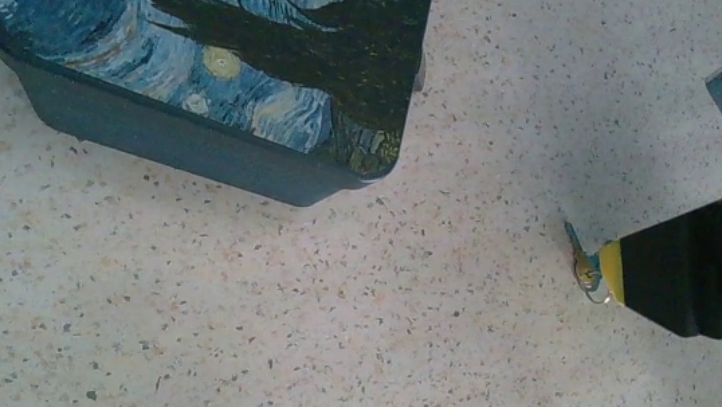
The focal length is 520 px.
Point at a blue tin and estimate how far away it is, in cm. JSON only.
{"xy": [223, 57], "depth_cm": 16.4}
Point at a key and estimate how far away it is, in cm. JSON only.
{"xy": [583, 261], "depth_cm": 32.7}
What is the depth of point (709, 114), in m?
0.398
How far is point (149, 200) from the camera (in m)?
0.222
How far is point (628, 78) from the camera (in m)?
0.359
